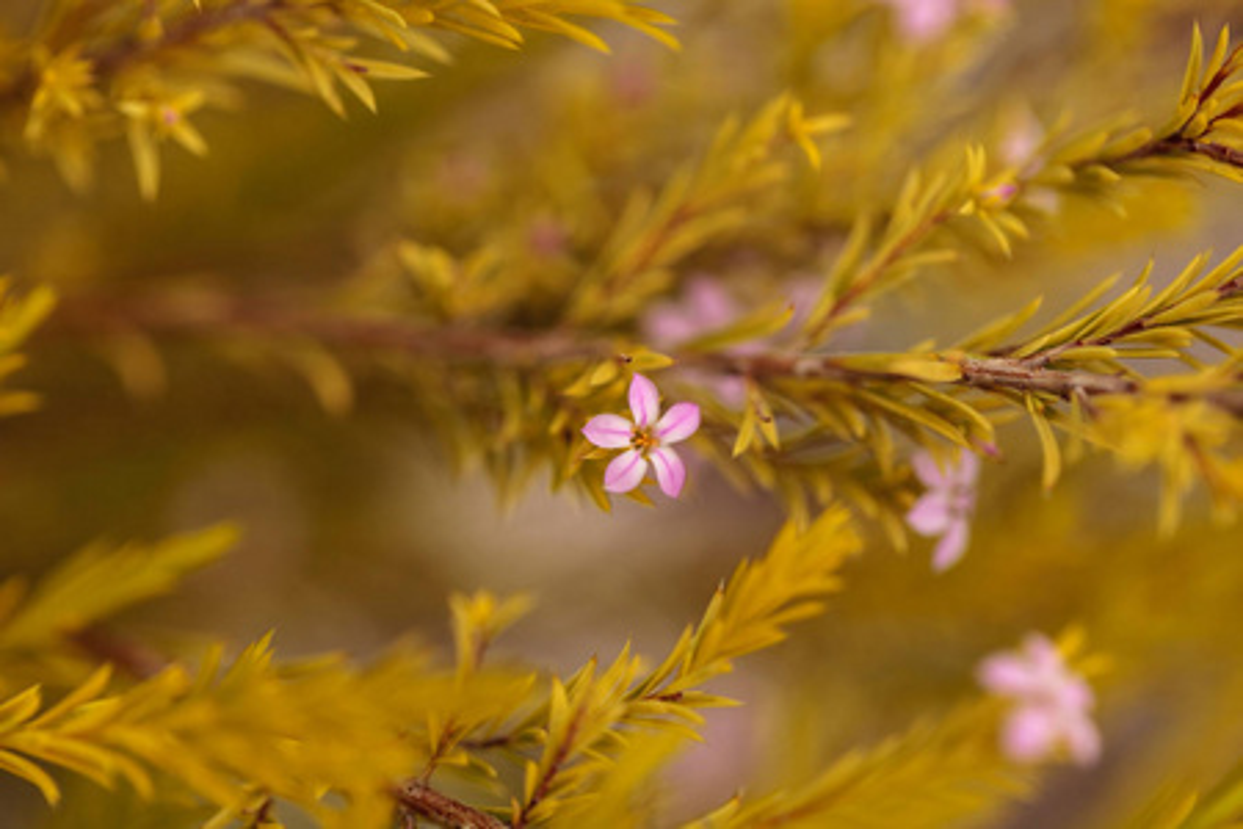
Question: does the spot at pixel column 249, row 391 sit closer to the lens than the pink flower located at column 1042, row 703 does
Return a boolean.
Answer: false

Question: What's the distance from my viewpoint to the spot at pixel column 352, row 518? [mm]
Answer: about 235 mm

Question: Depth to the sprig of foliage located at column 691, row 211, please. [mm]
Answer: about 150 mm

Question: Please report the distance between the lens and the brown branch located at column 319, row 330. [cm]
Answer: about 17 cm

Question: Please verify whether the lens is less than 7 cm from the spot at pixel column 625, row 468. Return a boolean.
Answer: false

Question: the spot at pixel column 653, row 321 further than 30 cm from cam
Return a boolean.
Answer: false

